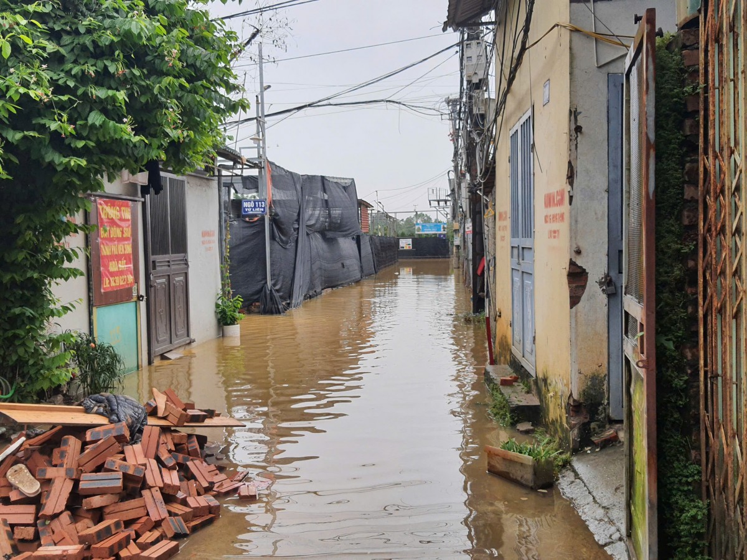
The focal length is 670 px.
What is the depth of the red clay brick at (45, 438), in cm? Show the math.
Edges: (22, 447), (62, 428)
True size ≈ 32.5 cm
Size in pixels = sqrt((62 - 22)^2 + (447 - 428)^2) = 44 px
Distance from the camera = focal length * true size / size in pixels = 670 * 32.5 / 44 = 494.9 cm
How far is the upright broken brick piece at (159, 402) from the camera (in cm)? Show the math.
Edges: (155, 388), (162, 417)
True size ≈ 26.6 cm
Size in pixels = sqrt((162 - 155)^2 + (417 - 388)^2) = 30 px
Distance from the camera = focal length * true size / size in pixels = 670 * 26.6 / 30 = 594.1 cm
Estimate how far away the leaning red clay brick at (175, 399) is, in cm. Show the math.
Edges: (166, 388), (185, 410)
True size ≈ 25.7 cm
Size in pixels = sqrt((185 - 166)^2 + (410 - 388)^2) = 29 px
Distance from the camera = focal length * true size / size in pixels = 670 * 25.7 / 29 = 593.8 cm
